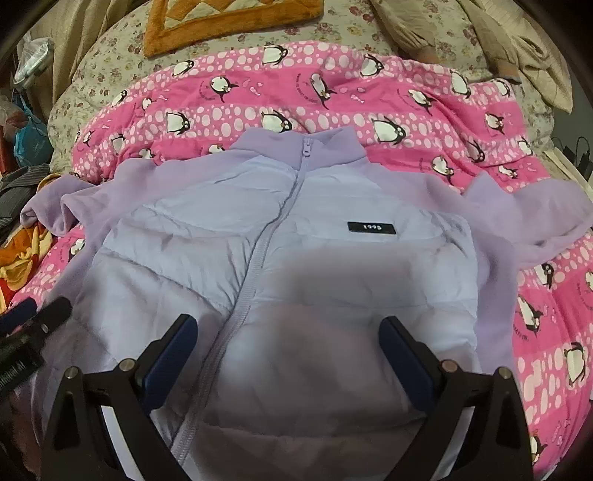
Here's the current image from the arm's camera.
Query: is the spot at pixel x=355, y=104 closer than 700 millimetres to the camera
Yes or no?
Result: yes
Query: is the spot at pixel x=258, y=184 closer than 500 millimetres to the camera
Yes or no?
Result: yes
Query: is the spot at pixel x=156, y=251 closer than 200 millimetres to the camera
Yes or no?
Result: yes
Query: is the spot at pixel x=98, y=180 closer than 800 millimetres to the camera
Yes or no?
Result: yes
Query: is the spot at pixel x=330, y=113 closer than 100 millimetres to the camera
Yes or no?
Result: no
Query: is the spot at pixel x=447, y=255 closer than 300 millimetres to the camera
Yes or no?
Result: yes
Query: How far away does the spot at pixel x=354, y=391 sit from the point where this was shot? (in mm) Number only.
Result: 89
